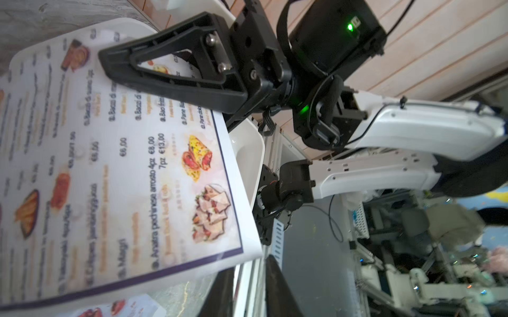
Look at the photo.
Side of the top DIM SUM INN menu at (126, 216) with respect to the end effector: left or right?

Should be left.

